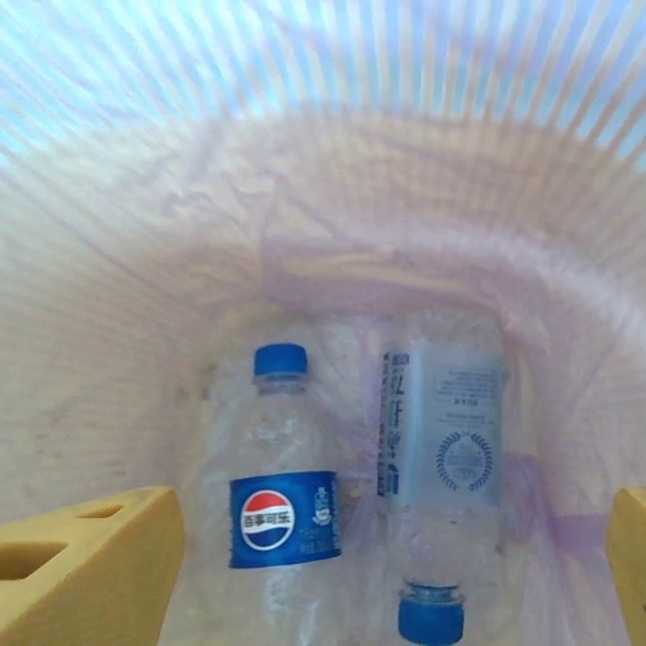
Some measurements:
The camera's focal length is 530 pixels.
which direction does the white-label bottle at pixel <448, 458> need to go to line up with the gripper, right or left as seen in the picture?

left

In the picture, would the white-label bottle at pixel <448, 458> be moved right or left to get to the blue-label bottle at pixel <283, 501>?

left

